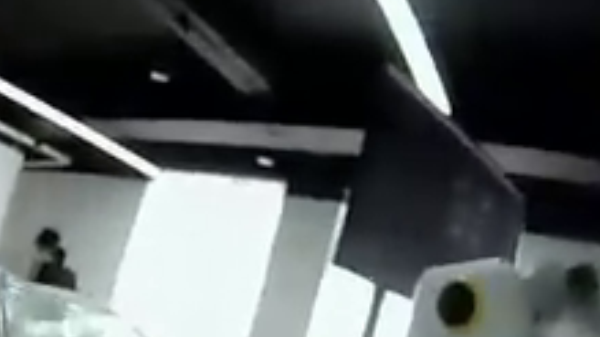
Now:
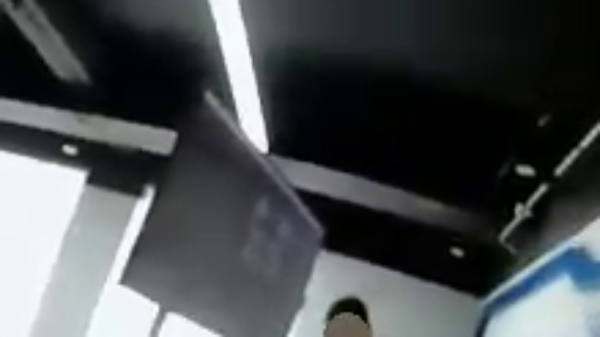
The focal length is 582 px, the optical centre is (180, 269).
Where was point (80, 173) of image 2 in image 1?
[279, 185]
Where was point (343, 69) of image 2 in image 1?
[517, 41]
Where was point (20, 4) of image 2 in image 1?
[190, 26]
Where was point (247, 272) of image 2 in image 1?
[456, 246]
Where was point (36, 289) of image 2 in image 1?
[249, 303]
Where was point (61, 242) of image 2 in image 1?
[270, 252]
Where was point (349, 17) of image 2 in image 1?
out of view
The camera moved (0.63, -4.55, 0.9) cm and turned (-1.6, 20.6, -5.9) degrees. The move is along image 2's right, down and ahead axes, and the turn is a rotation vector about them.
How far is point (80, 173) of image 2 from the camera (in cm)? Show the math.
Match in image 1: (279, 185)
Lens distortion: small
With the camera's turn undone = (279, 185) rotated by (1.6, -20.6, 5.9) degrees = (77, 168)
Disparity in y = 168 - 173 = -5 px, too small to triangulate
Estimated depth ≈ 529.1 cm
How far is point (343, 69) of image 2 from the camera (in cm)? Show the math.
Match in image 1: (517, 41)
Lens distortion: too large to triangulate
Estimated depth ≈ 288.1 cm
